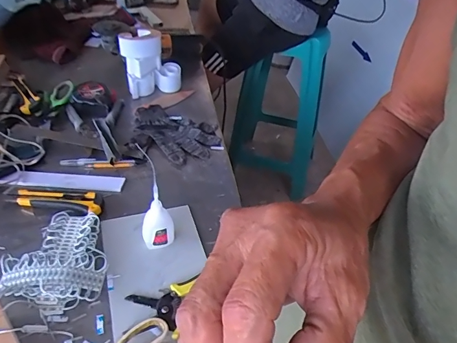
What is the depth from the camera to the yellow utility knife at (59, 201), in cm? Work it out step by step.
Edge pixels: (5, 192), (102, 204)
Actual span parallel to the image plane ≈ 15.4 cm
Span in the image = √((102 - 5)² + (204 - 192)²) = 98 px
Focal length ≈ 390 px
Distance from the camera = focal length · actual span / span in the image = 390 · 15.4 / 98 = 61.3 cm
